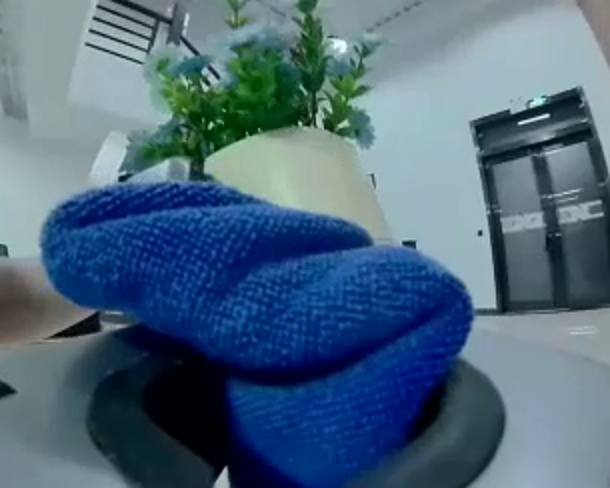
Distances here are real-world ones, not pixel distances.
How long would a straight line from the spot at (543, 65) to the spot at (443, 137) be? Roughly is fine. Reply in plain English.

approx 7 ft

distance from camera to the spot at (543, 65)? Roughly is fine. Reply in plain English.

Somewhere near 12 ft.

Determine the distance from the spot at (83, 111) to the spot at (461, 183). Roughly is fine. Reply in plain English.

That's roughly 18 ft.

closer to camera: the spot at (203, 15) or the spot at (83, 111)? Reply in plain English.

That's the spot at (83, 111).

The spot at (553, 287) — depth? Roughly is fine. Reply in plain English.

The spot at (553, 287) sits about 13 ft away.

